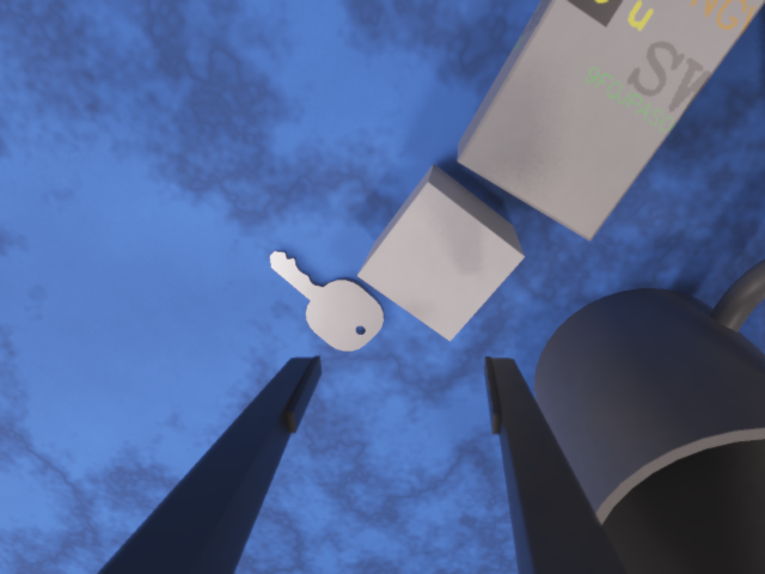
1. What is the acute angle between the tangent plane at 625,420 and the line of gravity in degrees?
0 deg.
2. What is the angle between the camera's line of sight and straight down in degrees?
23 deg.
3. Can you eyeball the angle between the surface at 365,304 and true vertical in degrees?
90 deg.
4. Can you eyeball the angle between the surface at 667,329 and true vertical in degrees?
0 deg.
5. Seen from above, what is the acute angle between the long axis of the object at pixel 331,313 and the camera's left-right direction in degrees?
42 deg.
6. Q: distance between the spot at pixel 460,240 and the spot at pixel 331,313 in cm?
7.0 cm.
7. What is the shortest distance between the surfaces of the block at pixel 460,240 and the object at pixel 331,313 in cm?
1.7 cm.
